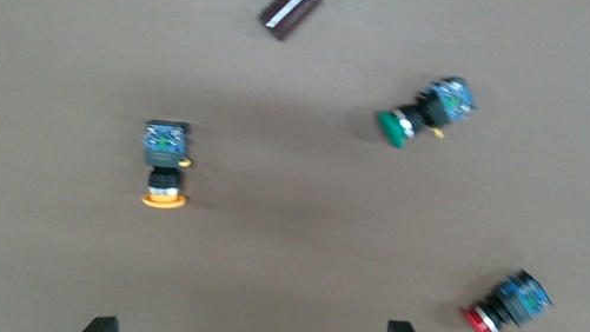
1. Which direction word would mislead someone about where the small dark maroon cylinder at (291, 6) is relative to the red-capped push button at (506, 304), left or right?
right
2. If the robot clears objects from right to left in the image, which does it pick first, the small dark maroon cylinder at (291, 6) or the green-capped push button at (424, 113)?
the green-capped push button
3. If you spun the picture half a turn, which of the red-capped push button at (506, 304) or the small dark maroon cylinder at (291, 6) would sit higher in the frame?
the red-capped push button
